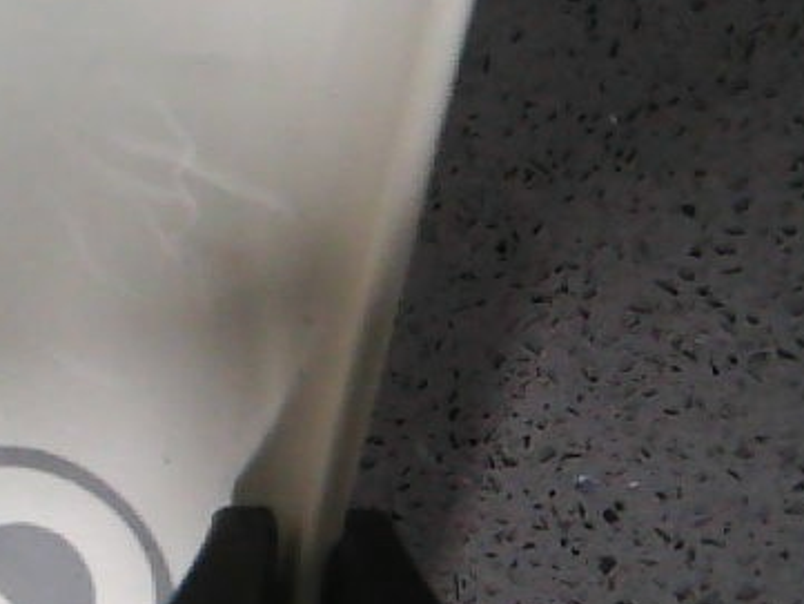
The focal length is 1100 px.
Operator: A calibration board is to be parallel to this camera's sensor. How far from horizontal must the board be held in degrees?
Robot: 5
